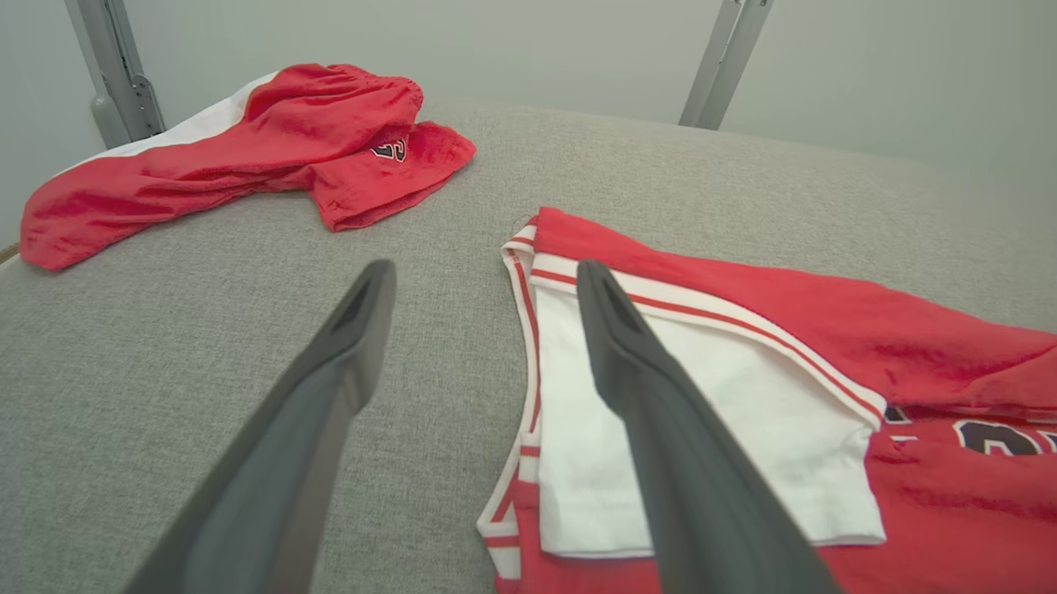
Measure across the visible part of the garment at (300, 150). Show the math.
True span ≈ 27.9 cm
Edges: (42, 186), (452, 129)
Apparent span = √((452 - 42)² + (186 - 129)²) = 414 px
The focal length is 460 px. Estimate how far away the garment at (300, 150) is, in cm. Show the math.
Depth = focal length · true span / apparent span = 460 · 27.9 / 414 = 31.0 cm
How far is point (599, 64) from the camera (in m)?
0.750
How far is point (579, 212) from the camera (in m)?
0.310
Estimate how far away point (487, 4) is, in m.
0.708
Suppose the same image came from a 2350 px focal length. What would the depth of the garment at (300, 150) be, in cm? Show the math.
Depth = focal length · true span / apparent span = 2350 · 27.9 / 414 = 158.4 cm
